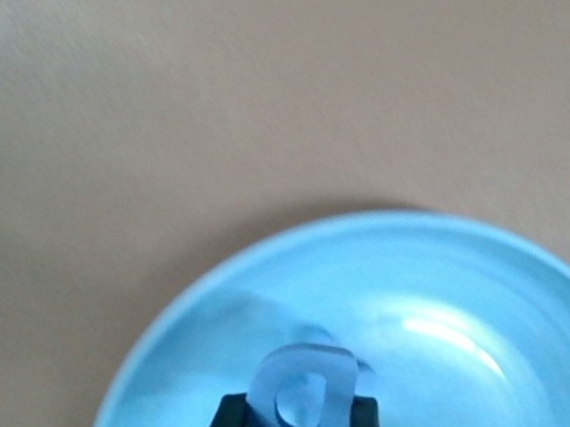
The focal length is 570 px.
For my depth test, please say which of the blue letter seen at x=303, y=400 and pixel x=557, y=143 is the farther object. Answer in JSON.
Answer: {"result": "pixel x=557, y=143"}
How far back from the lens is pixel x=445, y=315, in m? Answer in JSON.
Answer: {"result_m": 0.19}
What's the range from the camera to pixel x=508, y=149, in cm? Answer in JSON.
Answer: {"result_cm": 20}
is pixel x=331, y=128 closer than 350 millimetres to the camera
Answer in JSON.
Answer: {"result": true}
